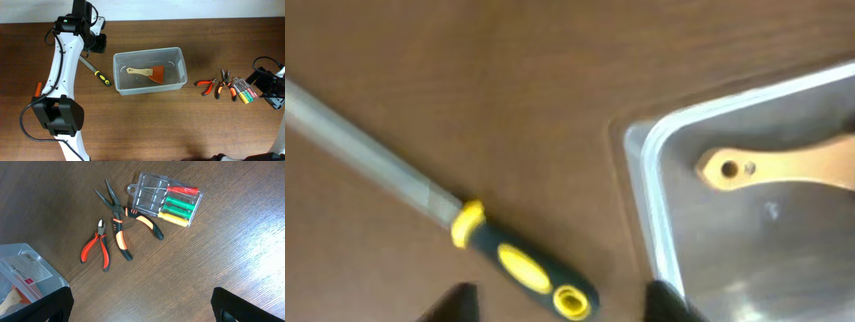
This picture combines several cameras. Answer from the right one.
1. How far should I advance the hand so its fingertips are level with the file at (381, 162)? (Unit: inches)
6.8 inches or so.
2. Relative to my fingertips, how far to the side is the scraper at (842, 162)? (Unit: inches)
6.8 inches right to line up with the scraper at (842, 162).
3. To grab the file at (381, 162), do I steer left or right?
Left, that's it.
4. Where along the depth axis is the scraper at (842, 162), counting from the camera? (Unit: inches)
About 11.0 inches from the camera.
